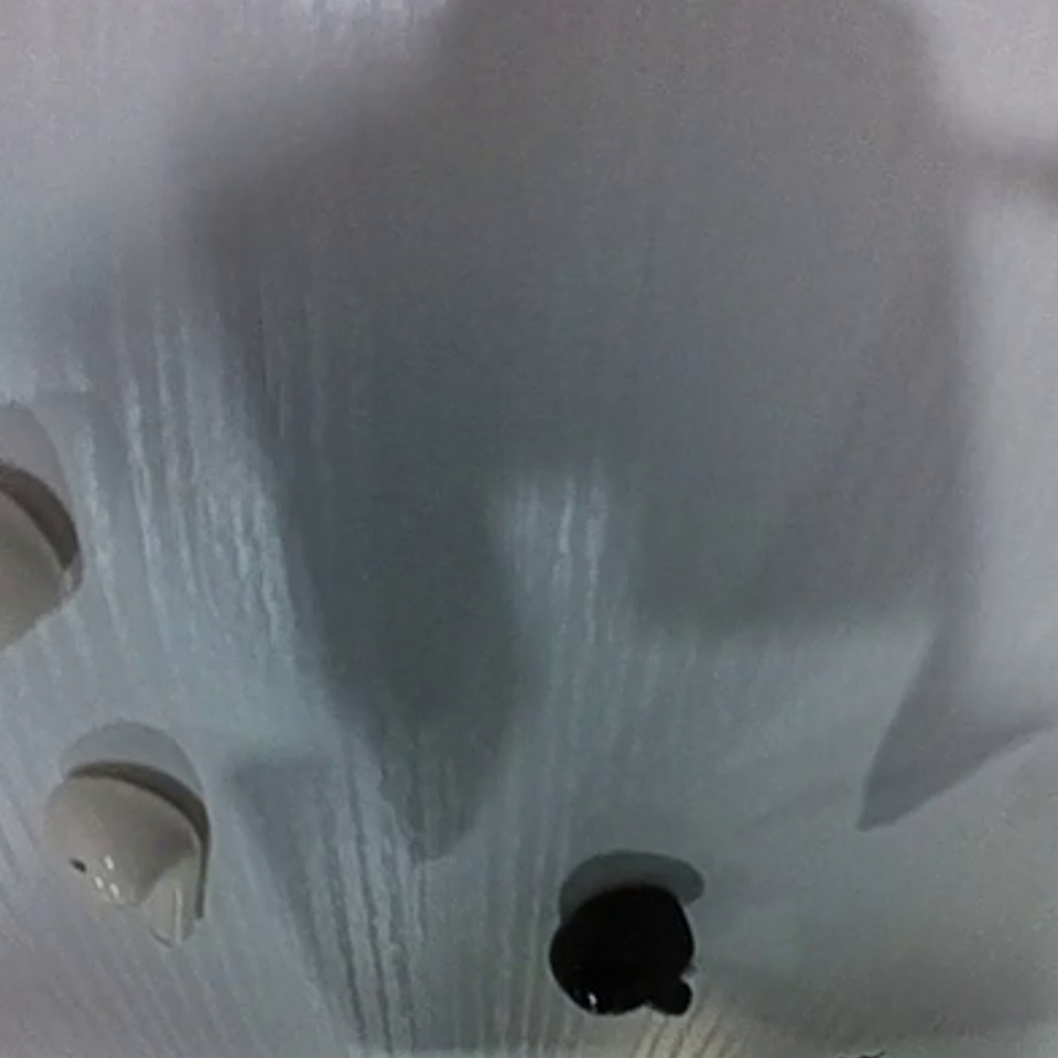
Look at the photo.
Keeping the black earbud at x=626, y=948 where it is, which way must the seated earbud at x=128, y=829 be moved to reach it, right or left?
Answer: Right
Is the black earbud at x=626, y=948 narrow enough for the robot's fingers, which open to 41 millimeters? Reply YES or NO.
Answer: YES
